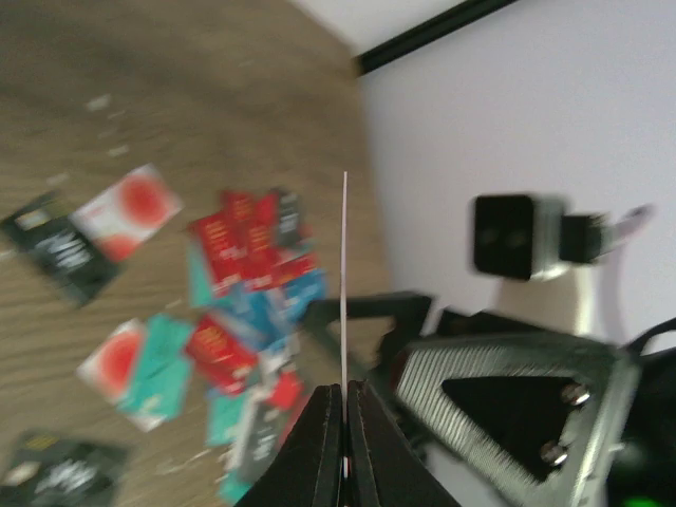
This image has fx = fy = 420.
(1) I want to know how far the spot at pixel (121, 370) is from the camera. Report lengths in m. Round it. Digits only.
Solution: 0.35
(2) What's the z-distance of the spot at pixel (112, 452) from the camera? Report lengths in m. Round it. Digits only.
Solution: 0.33
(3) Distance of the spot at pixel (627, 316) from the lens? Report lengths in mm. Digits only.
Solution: 607
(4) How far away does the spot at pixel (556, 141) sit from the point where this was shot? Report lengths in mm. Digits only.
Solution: 666
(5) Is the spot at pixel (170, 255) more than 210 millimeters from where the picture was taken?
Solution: yep
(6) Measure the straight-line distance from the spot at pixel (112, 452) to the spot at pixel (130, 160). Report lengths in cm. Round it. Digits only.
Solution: 26
